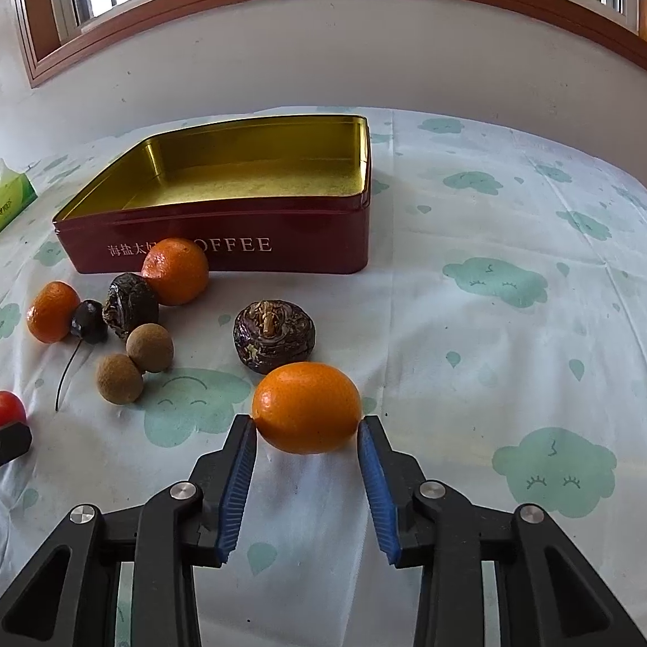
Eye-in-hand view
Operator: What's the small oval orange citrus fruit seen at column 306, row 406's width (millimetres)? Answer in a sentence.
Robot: The width across the small oval orange citrus fruit seen at column 306, row 406 works out to 40 mm.
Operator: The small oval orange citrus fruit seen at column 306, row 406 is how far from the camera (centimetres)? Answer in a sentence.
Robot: Relative to the camera, the small oval orange citrus fruit seen at column 306, row 406 sits at a depth of 11.2 cm.
